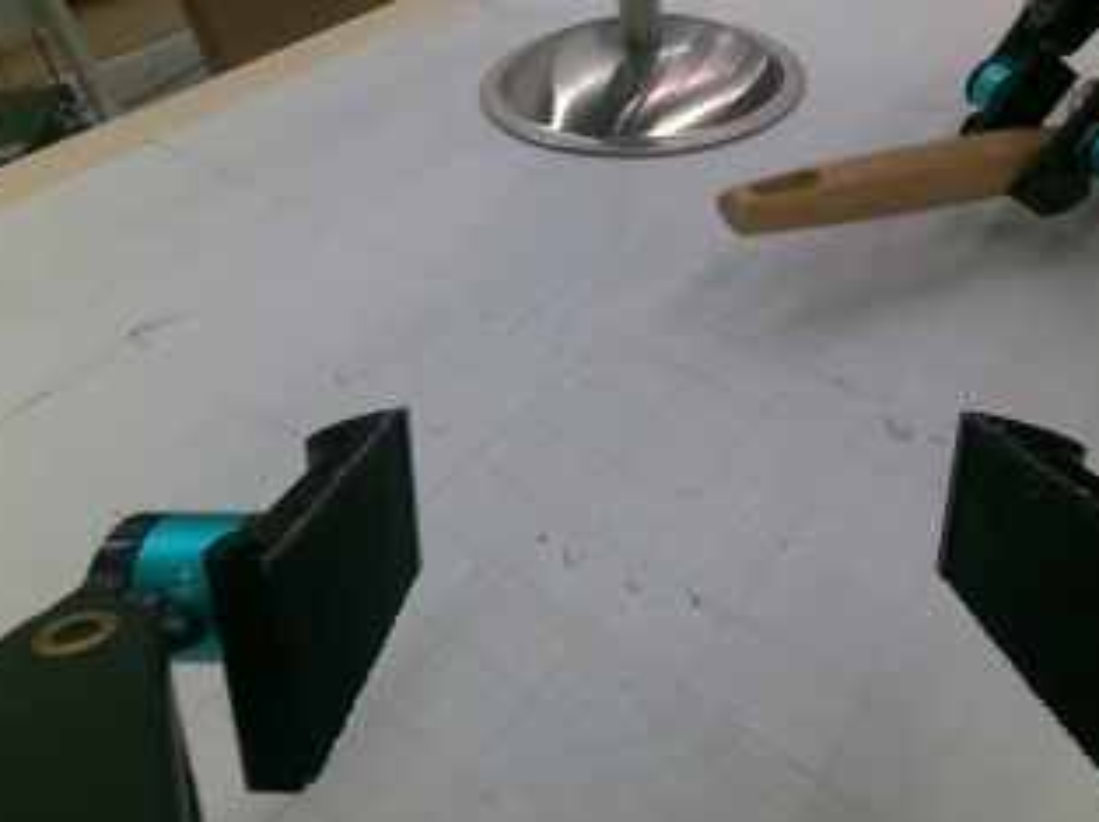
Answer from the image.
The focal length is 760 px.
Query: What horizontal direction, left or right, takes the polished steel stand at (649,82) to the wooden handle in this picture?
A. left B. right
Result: B. right
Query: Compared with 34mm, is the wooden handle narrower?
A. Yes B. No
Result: A. Yes
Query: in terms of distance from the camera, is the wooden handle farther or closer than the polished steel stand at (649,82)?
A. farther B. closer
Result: B. closer
